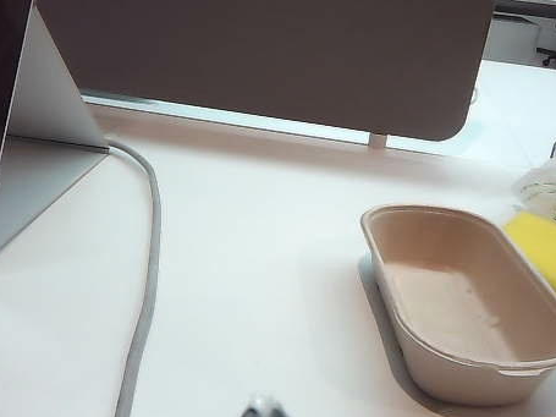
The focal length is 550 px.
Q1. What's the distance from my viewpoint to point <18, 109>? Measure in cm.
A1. 55.9 centimeters.

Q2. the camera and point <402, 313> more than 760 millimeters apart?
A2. No.

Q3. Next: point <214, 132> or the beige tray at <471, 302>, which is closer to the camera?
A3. The beige tray at <471, 302>.

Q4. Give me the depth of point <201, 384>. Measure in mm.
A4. 324 millimeters.

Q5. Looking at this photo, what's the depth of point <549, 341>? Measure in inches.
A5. 13.1 inches.

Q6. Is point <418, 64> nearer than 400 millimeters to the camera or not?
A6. No.

